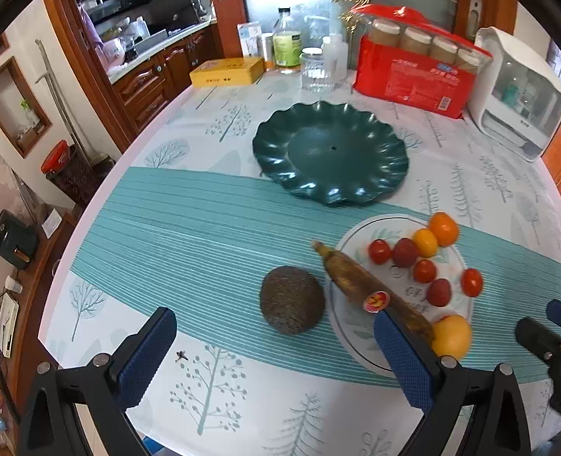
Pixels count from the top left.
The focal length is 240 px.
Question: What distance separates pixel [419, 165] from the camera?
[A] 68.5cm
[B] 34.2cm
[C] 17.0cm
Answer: B

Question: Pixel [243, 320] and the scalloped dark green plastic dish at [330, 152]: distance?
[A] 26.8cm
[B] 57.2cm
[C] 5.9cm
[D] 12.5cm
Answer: A

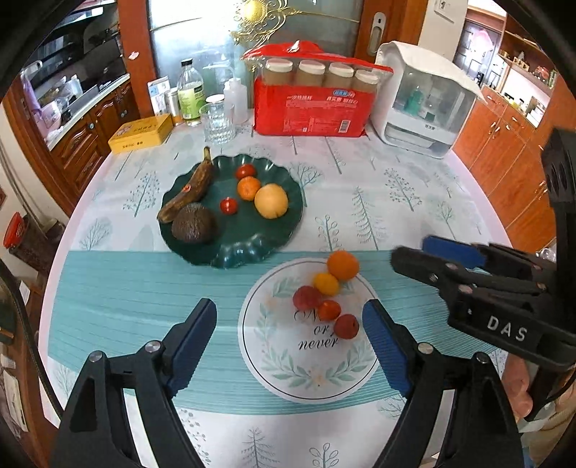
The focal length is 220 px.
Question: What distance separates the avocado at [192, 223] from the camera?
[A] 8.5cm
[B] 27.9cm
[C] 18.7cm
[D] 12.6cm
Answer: B

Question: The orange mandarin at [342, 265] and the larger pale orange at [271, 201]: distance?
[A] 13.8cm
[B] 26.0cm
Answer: A

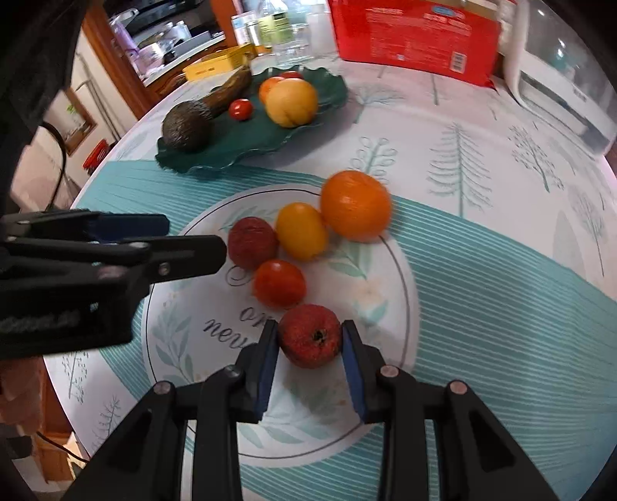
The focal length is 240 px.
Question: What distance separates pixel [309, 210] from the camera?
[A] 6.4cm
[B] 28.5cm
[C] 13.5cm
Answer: C

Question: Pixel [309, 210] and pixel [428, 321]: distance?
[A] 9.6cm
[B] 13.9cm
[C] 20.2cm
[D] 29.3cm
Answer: A

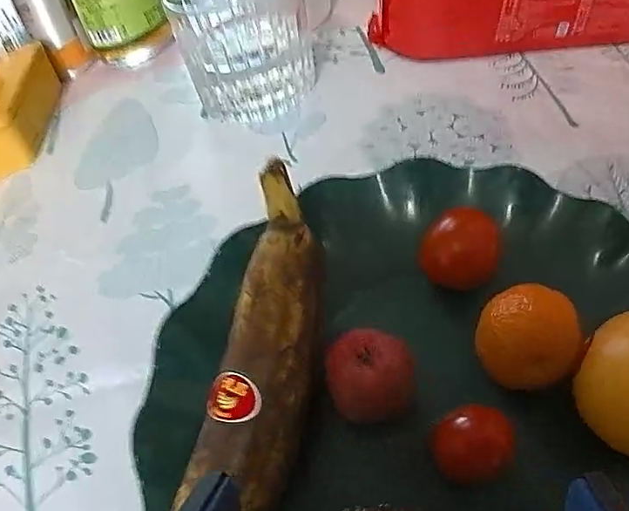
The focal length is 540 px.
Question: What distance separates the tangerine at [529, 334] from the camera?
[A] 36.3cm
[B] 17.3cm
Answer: B

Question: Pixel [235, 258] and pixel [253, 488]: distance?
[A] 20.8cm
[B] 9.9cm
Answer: B

